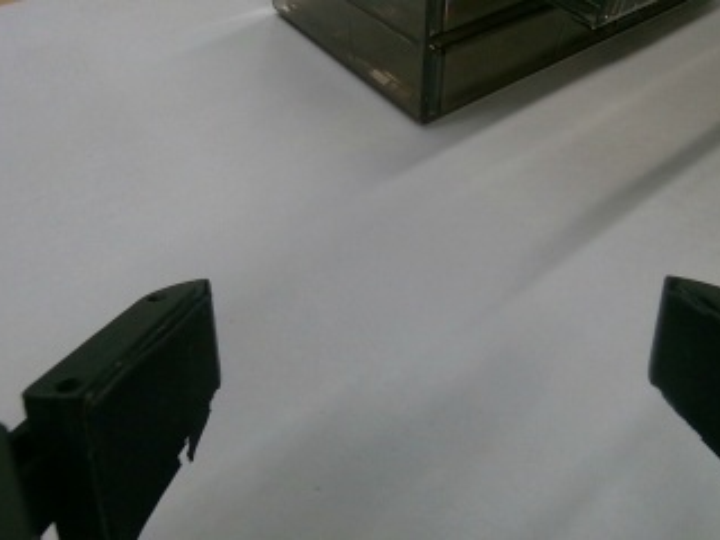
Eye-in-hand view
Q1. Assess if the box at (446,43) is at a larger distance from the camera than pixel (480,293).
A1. Yes.

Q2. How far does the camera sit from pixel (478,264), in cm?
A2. Estimated at 16.6 cm.

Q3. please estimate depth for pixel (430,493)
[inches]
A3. 4.8 in from the camera.

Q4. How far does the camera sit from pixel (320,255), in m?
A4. Looks like 0.171 m.

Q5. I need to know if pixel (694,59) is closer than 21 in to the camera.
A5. Yes.

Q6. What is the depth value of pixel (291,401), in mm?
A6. The depth is 139 mm.

